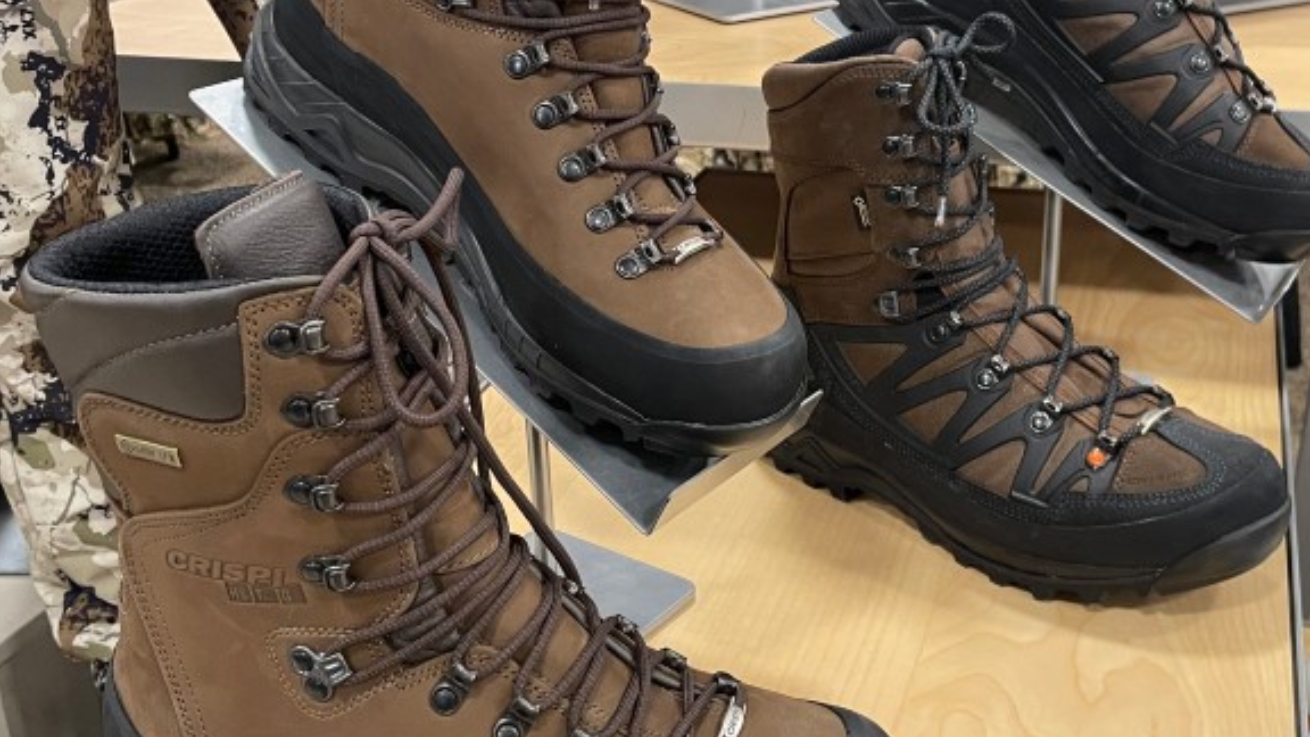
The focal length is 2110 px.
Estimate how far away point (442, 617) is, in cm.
88.4
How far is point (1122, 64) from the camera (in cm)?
117.8
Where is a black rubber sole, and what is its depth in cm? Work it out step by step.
Position in the image: (419, 192)
Opposite edges: (251, 55), (715, 456)
Size in the image = sqrt((715 - 251)^2 + (456 - 55)^2) = 613 px
Physical size: about 30.2 cm
Depth = focal length * physical size / size in the image = 2110 * 30.2 / 613 = 104.0 cm
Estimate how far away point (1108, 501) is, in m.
1.072
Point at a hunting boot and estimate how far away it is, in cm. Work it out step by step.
Position in the image: (981, 353)
Opposite edges: (767, 76), (1158, 590)
Size in the image = sqrt((1158 - 767)^2 + (590 - 76)^2) = 646 px
Physical size: about 33.9 cm
Depth = focal length * physical size / size in the image = 2110 * 33.9 / 646 = 110.7 cm
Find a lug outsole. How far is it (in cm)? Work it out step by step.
Position in the image: (1006, 574)
Opposite edges: (769, 460), (1261, 560)
Size in the image = sqrt((1261 - 769)^2 + (560 - 460)^2) = 502 px
Physical size: about 27.1 cm
Depth = focal length * physical size / size in the image = 2110 * 27.1 / 502 = 113.9 cm
